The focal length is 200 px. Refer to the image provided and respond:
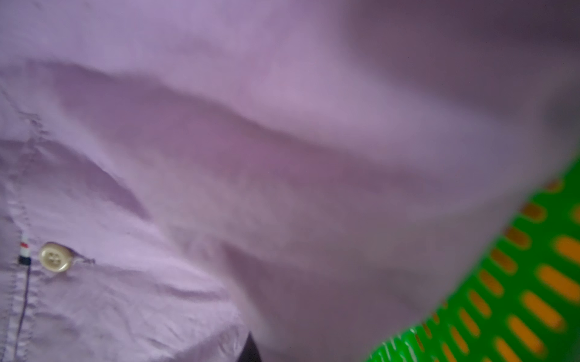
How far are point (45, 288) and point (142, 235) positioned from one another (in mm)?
71

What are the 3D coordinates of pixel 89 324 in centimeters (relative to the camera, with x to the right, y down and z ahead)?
(-11.2, 7.5, 11.2)

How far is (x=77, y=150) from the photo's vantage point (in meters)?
0.098

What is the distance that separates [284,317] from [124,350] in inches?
3.79

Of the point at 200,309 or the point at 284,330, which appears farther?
the point at 200,309

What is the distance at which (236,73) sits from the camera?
0.262 feet

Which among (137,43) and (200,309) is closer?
(137,43)

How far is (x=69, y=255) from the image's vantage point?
0.113 m

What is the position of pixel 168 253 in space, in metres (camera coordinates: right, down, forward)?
(-0.063, 0.035, 0.105)

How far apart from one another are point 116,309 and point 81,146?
0.271 ft

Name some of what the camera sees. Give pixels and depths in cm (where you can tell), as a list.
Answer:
- pale button (56, 256): 11.1 cm
- basket (518, 298)

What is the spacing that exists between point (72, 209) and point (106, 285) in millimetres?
42

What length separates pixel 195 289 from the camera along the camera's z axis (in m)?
0.110

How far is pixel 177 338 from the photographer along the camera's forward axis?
0.365 feet

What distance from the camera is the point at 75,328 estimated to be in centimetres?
11.3

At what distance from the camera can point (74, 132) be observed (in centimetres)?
9.3

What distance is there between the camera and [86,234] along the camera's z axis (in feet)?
0.351
